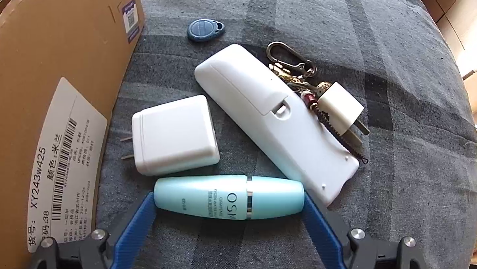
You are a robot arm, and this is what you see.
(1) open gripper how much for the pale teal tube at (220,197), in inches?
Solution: About 1.0 inches.
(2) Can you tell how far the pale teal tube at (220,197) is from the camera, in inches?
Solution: About 4.1 inches.
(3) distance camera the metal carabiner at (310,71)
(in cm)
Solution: About 14.9 centimeters.
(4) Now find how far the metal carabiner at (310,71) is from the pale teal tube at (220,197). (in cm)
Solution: About 11.8 centimeters.
